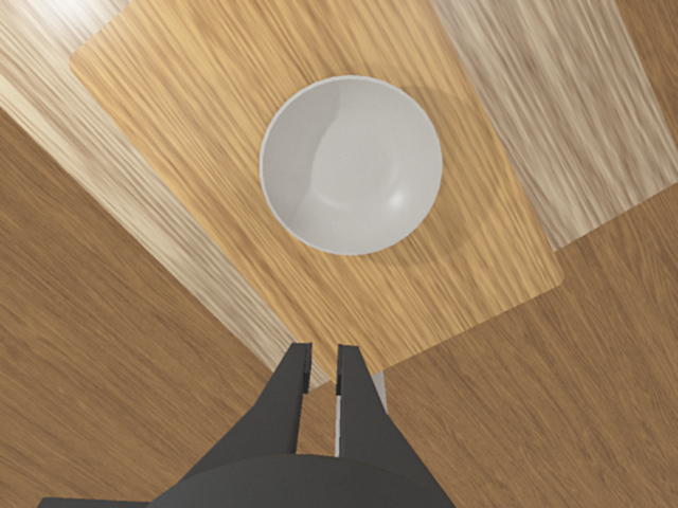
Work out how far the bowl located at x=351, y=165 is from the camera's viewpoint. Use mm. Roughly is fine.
447 millimetres
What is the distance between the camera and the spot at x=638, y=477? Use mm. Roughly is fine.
2023 millimetres
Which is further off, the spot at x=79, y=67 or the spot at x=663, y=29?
the spot at x=663, y=29
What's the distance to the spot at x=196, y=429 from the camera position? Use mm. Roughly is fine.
1938 millimetres
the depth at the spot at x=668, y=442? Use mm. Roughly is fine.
1922 millimetres
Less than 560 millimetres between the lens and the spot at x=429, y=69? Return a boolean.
true
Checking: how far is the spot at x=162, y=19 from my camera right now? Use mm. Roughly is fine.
396 millimetres
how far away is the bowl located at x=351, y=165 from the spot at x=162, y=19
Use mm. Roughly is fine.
216 millimetres
